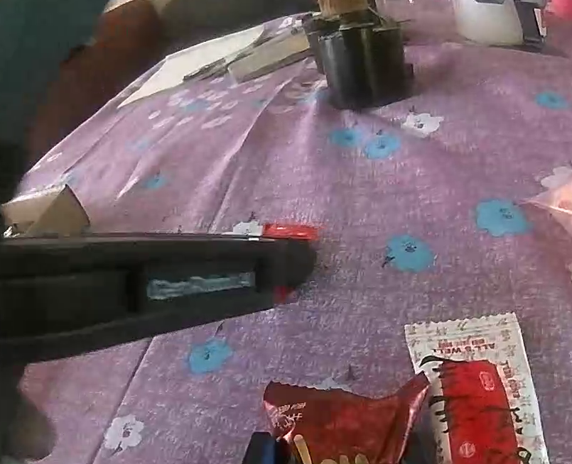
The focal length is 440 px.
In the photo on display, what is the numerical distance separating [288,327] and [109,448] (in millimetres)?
89

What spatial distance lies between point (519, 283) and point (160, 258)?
0.419ft

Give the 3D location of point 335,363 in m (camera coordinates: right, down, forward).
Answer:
(0.017, 0.046, 0.146)

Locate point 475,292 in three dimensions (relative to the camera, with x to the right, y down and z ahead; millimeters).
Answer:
(69, 20, 148)

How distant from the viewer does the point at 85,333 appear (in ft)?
0.21

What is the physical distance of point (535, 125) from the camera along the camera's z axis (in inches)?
8.46

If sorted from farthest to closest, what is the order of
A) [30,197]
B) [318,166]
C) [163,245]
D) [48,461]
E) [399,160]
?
[30,197], [318,166], [399,160], [48,461], [163,245]

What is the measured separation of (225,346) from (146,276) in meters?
0.10

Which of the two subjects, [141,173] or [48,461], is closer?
[48,461]

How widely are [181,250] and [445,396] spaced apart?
0.08 meters

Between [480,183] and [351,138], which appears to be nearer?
[480,183]

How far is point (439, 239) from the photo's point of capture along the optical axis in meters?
0.17

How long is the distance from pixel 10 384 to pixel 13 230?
0.36 metres

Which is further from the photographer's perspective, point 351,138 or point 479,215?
point 351,138

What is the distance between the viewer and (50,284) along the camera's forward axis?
0.205 ft

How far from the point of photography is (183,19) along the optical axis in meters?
1.54

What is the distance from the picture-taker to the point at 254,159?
281 millimetres

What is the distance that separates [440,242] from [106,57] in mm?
1703

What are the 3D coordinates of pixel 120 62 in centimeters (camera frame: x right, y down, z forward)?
(-65.9, -70.4, 157.9)

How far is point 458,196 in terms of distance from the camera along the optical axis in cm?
19.1

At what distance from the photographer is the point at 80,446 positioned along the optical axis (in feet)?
0.51

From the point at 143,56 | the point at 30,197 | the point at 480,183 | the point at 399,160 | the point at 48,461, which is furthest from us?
the point at 143,56

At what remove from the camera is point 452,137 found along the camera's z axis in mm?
231
